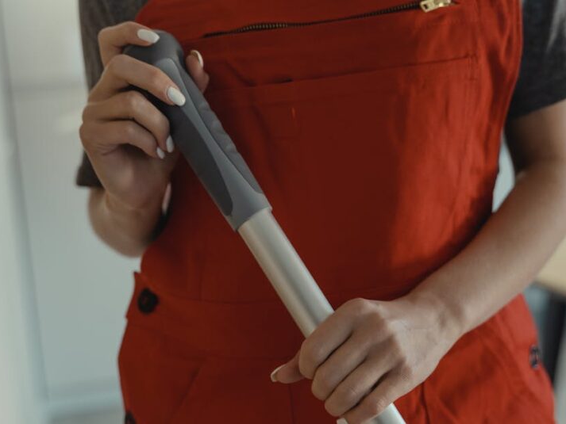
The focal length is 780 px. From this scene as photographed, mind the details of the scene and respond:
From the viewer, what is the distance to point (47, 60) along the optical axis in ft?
6.99

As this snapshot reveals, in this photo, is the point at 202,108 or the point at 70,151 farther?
the point at 70,151

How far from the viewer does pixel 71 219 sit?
2.20m

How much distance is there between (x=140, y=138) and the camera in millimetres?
564

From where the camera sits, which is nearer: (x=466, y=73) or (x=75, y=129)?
(x=466, y=73)

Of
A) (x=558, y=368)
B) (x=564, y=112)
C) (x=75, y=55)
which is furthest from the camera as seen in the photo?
(x=75, y=55)

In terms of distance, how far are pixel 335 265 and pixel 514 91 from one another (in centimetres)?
22

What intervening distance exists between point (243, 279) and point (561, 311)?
44.3 inches

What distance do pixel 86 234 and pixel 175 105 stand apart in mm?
1734

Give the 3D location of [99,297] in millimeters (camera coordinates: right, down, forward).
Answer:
(-529, 247, 2266)

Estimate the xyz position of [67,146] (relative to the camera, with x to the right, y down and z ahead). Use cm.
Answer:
(-59, -18, 217)

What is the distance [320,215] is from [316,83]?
0.34 ft

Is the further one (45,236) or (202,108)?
(45,236)

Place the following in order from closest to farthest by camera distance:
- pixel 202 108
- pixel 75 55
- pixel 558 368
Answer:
pixel 202 108
pixel 558 368
pixel 75 55

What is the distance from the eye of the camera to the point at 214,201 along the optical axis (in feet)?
1.87

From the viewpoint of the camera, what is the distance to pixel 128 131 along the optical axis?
56 cm

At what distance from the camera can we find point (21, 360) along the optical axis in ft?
3.93

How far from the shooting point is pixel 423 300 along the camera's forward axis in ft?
1.94

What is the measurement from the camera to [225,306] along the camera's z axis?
0.63 meters

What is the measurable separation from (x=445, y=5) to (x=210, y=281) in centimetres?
29

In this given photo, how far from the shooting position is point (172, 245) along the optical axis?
674 mm

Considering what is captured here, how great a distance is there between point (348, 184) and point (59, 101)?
1698 millimetres

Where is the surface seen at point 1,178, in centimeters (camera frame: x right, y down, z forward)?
(-42, -5, 117)
